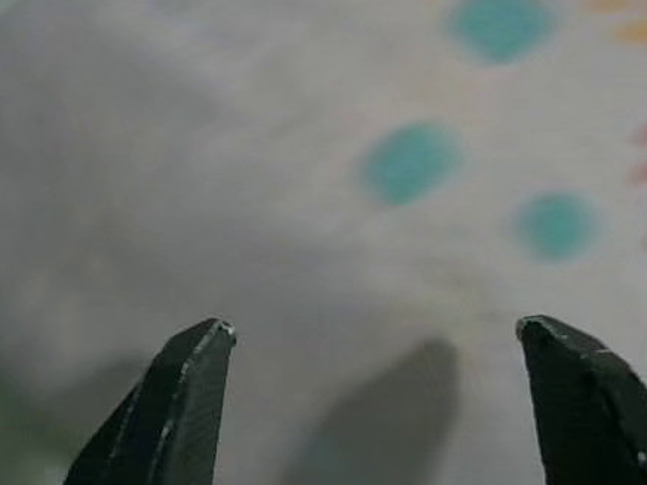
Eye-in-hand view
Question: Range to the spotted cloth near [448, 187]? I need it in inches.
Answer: 5.9 inches.

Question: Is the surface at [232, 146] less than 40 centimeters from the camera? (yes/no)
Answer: Yes.

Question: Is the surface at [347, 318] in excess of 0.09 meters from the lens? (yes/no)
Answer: Yes.

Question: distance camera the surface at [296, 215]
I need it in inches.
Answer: 6.0 inches, roughly.

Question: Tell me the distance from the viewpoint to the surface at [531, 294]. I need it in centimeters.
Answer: Depth: 14.0 centimeters.

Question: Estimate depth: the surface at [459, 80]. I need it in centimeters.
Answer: I'd estimate 16.0 centimeters.

